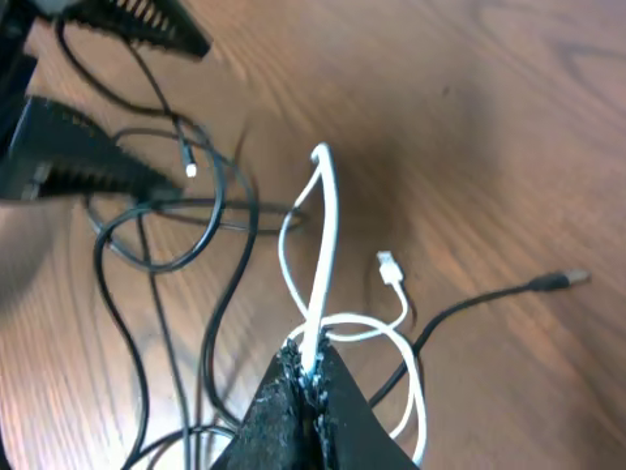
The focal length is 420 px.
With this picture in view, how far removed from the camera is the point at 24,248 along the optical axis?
1.343 feet

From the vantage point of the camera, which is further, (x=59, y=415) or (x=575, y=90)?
(x=575, y=90)

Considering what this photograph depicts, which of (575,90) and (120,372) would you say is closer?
(120,372)

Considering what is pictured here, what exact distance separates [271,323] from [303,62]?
295mm

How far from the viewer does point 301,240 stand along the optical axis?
0.359 m

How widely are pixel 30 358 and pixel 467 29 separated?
525 millimetres

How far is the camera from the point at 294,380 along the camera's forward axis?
8.3 centimetres

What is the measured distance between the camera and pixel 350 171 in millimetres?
385

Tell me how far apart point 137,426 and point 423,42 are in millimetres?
447

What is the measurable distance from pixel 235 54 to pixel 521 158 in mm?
334

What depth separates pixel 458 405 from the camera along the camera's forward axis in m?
0.281

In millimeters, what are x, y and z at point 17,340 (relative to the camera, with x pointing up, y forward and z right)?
(-93, 360, -261)

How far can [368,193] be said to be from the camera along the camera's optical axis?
1.216 feet

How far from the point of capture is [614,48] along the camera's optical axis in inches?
15.78

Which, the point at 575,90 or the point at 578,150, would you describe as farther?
the point at 575,90

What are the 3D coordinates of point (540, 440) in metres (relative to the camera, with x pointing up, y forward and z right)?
(-0.126, 0.264, 0.139)

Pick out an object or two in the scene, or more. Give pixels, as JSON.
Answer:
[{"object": "white cable", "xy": [324, 248]}]

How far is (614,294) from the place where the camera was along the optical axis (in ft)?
0.976
